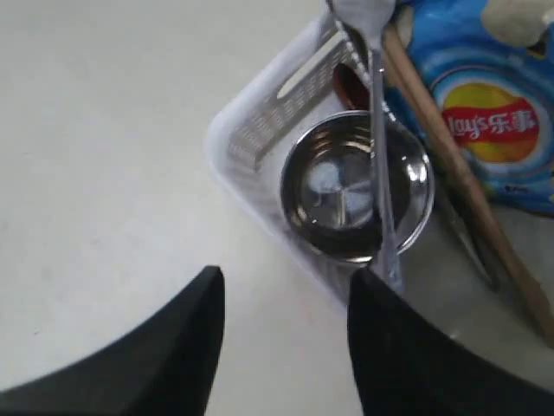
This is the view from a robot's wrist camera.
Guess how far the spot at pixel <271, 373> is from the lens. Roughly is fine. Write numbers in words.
Twenty-six centimetres.
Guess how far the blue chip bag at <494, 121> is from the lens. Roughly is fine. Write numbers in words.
Seventeen centimetres.
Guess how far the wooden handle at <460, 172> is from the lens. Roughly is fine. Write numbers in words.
Nineteen centimetres.
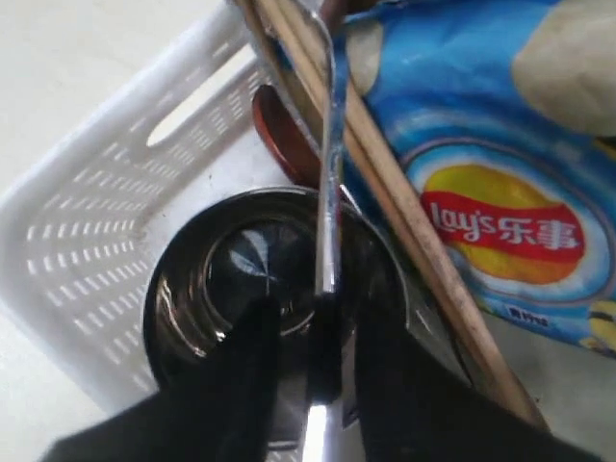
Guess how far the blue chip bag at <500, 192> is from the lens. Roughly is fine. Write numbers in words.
Eleven centimetres.
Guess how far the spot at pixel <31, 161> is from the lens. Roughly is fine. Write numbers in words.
Nineteen centimetres.
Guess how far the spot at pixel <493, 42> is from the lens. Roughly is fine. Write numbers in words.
Eight centimetres.
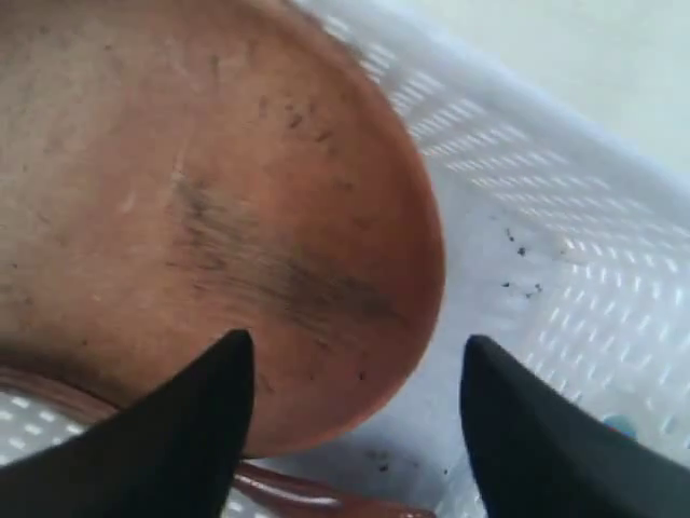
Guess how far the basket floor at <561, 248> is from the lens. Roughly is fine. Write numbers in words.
Nineteen centimetres.
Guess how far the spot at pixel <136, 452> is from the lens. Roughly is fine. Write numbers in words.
Seven centimetres.
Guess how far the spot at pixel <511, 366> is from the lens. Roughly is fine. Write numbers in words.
Ten centimetres.
